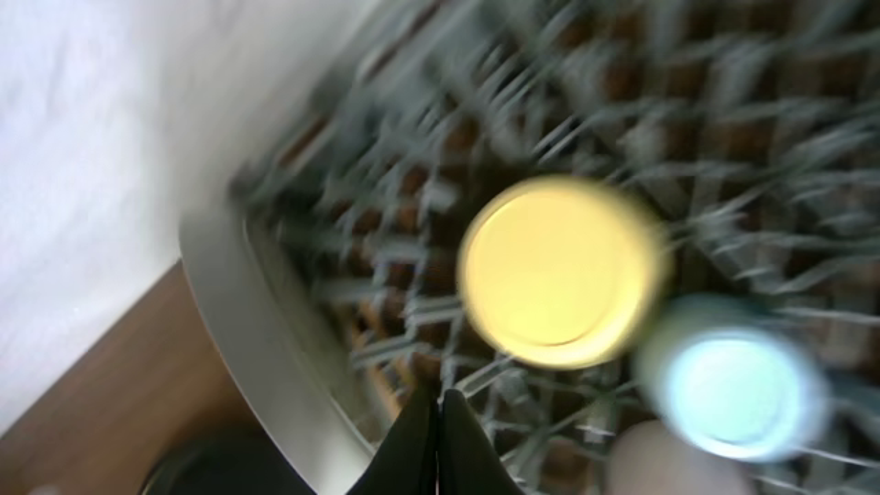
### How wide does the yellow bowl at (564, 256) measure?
My estimate is 0.103m.

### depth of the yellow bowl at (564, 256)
It's 0.237m away.

